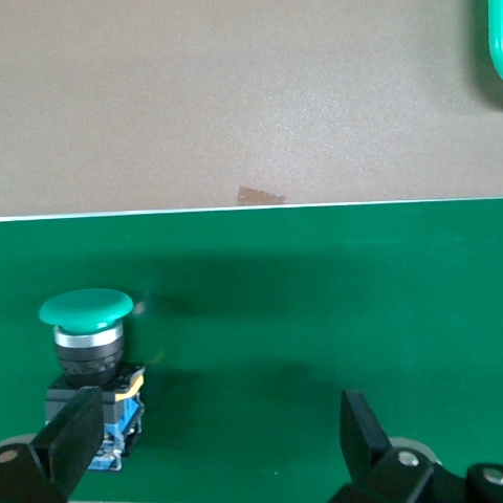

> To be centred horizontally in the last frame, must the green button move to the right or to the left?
Right.
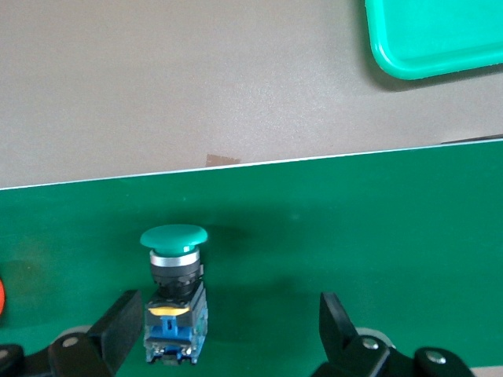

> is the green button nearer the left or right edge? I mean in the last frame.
Left.
